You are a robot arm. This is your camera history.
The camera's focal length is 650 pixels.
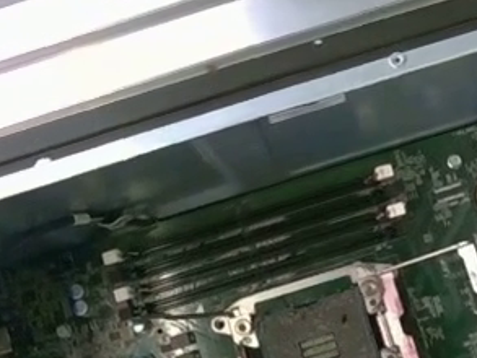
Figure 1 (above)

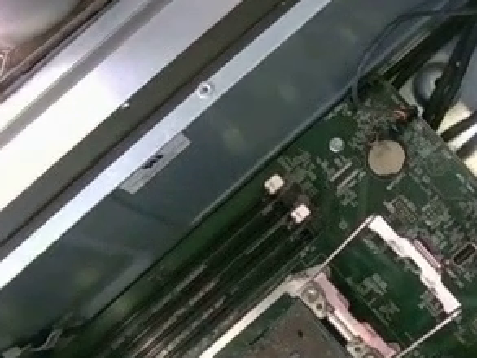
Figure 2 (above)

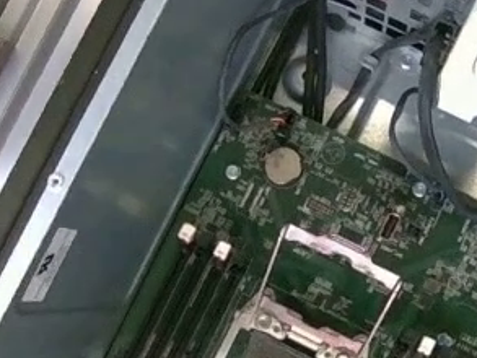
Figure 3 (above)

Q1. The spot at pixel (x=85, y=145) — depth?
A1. 8 inches

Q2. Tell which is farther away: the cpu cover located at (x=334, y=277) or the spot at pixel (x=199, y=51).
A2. the cpu cover located at (x=334, y=277)

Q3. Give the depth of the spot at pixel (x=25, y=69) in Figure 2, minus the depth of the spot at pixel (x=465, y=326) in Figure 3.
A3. 3 inches

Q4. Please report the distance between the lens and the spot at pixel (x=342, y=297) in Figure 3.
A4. 13 inches

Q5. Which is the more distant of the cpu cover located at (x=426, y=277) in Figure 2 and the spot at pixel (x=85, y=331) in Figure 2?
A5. the spot at pixel (x=85, y=331) in Figure 2

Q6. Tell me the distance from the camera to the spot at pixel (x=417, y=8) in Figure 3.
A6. 12 inches

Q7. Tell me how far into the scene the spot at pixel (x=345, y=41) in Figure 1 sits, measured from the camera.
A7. 8 inches

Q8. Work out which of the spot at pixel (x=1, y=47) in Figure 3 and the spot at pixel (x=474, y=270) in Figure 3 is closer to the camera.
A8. the spot at pixel (x=474, y=270) in Figure 3

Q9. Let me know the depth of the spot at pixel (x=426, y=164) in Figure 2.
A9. 13 inches

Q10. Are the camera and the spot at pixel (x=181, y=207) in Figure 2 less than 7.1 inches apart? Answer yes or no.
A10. no

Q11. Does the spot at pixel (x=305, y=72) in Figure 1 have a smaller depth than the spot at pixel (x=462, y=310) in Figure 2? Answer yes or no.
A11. yes

